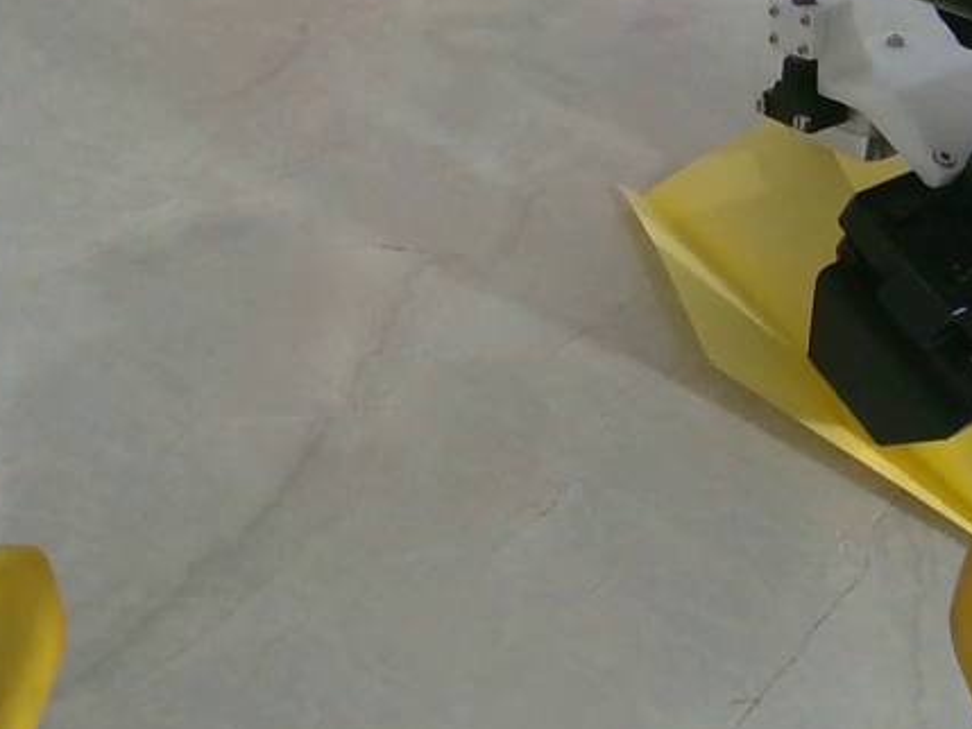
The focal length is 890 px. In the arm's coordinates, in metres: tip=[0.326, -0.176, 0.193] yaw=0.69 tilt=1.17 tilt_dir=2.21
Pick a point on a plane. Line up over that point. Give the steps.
Plane: at (748, 243)
Spot straight below the gripper: below the picture
Error right in the picture ≈ 0.116 m
Error up in the picture ≈ 0.197 m
Picture right, in the arm's axes = (cos(yaw), sin(yaw)) = (cos(0.69), sin(0.69)) = (0.771, 0.637)
Picture up, in the arm's axes = (-sin(yaw), cos(yaw)) = (-0.637, 0.771)
Move = error right × picture right + error up × picture up = 0.116 × (0.771, 0.637) + 0.197 × (-0.637, 0.771) = (-0.036, 0.226) m
New position = tip + move = (0.326, -0.176) + (-0.036, 0.226) = (0.290, 0.050) m
Distance to move = √((-0.036)² + 0.226²) = 0.229 m
Lined up to begin with (within 0.02 m)? 0.229 ≥ 0.02, so no
